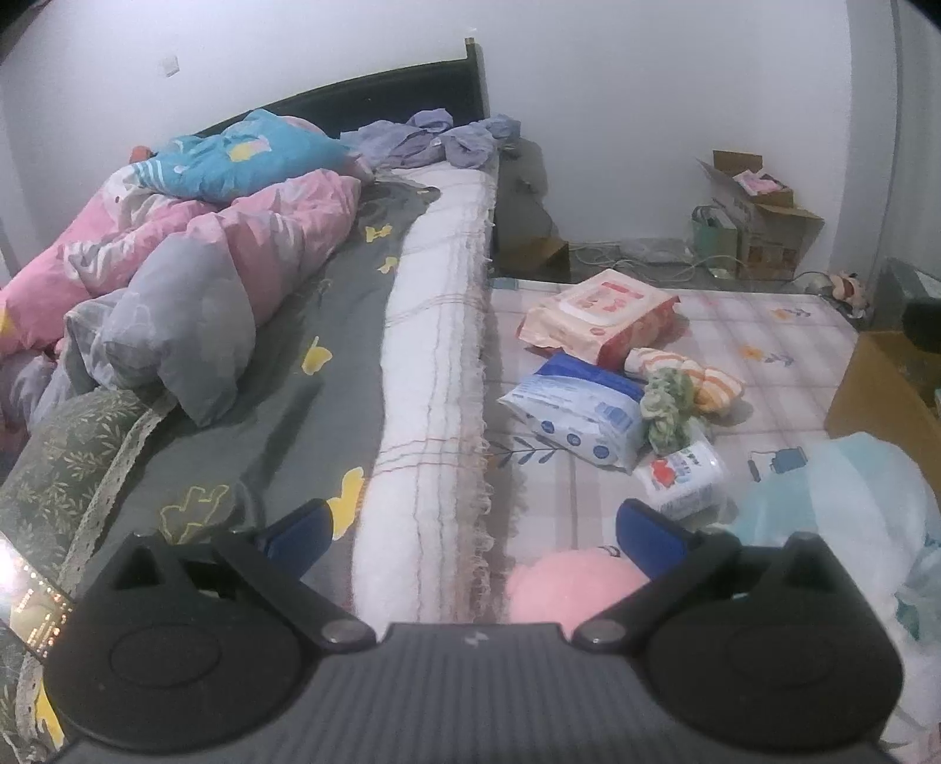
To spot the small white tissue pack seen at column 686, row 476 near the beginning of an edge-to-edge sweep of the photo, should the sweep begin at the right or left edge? Right
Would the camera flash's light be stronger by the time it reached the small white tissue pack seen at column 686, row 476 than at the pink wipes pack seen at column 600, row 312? Yes
